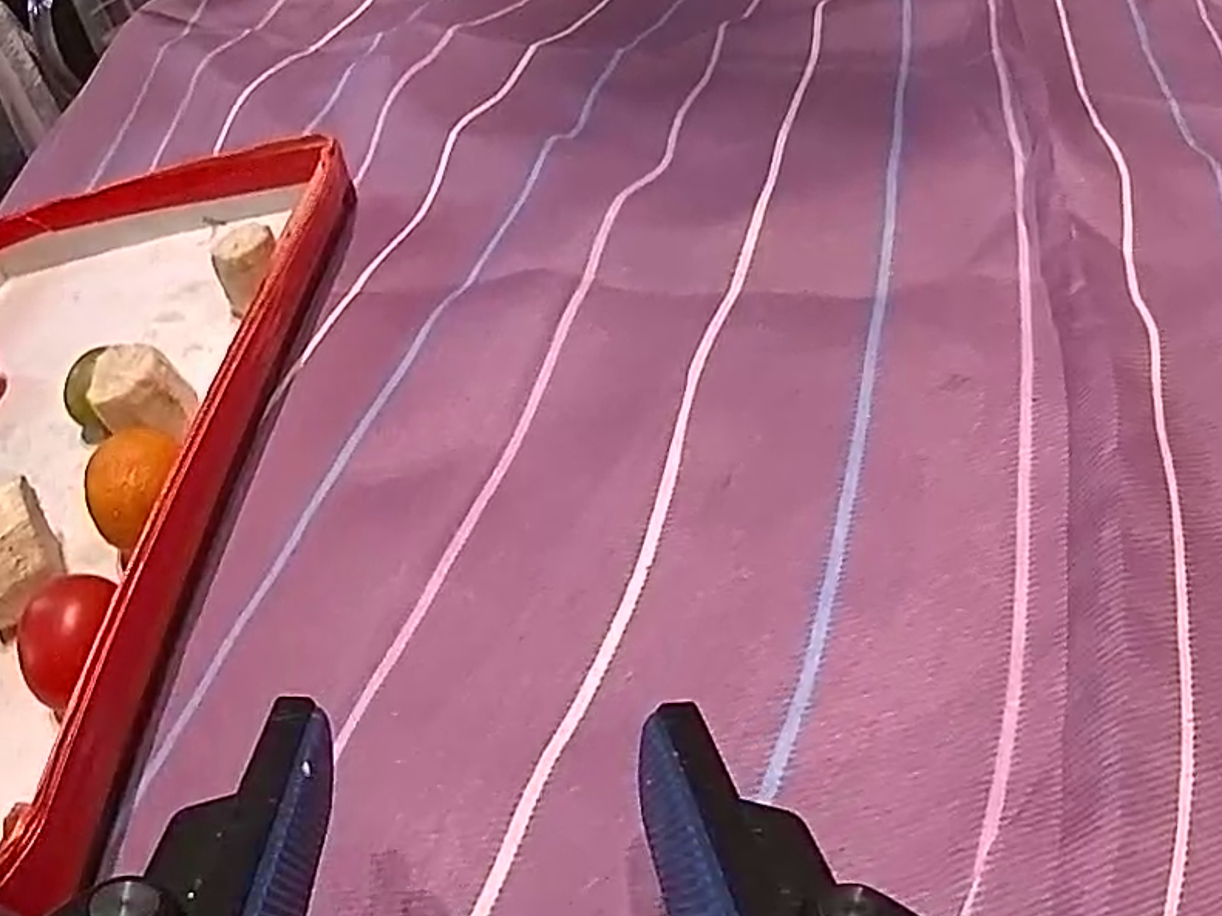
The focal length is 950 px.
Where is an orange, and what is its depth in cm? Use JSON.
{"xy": [127, 468], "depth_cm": 23.5}
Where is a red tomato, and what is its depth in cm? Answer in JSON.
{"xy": [59, 623], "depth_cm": 20.6}
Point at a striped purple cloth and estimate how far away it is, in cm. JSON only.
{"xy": [1140, 468], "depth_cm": 18.4}
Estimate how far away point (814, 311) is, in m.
0.252
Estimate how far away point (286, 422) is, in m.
0.278
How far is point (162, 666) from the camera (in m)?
0.224
